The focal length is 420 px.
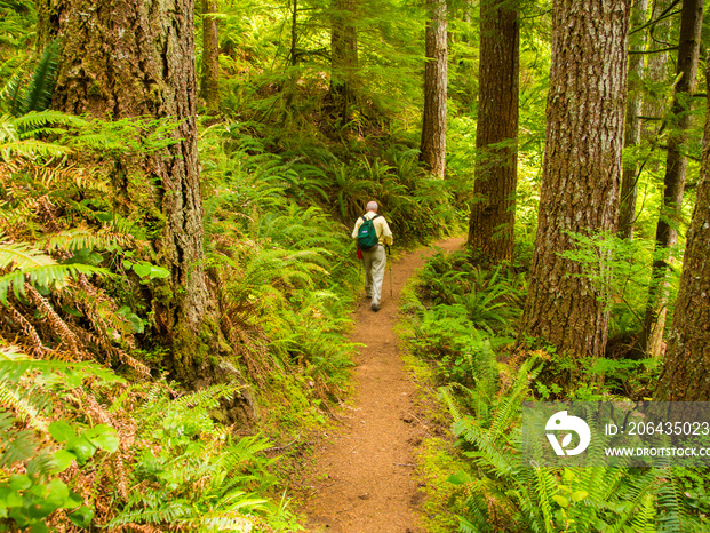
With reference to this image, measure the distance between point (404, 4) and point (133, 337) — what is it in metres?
11.9

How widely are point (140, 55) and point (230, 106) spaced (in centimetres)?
893

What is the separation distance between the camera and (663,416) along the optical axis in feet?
11.8

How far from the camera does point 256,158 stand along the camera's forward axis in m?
8.80

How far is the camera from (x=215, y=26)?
976 centimetres

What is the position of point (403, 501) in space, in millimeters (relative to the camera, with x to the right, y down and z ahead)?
(420, 2068, 3701)

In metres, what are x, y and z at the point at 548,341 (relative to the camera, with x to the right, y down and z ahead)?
(2.37, 0.92, 5.23)

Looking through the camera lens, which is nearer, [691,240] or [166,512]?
[166,512]

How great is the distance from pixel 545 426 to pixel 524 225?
1015cm

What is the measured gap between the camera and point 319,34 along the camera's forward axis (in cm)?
1156

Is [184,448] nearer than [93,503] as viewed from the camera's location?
No

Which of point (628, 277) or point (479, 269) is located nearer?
point (628, 277)

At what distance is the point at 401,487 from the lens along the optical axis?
388 cm

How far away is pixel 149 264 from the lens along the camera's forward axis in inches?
102

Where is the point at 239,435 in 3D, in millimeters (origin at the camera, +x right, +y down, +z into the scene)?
(-961, 1401, 3450)

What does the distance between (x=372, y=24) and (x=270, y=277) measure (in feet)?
24.5

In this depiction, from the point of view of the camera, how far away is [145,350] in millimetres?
2940

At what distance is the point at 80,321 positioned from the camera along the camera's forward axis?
244cm

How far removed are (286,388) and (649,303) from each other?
4212 millimetres

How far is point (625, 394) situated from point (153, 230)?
17.8 ft

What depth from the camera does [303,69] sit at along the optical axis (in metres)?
9.78

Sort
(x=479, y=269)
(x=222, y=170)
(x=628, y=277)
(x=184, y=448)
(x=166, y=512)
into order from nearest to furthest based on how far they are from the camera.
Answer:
(x=166, y=512) < (x=184, y=448) < (x=628, y=277) < (x=222, y=170) < (x=479, y=269)

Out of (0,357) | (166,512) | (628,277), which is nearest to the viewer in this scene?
(0,357)
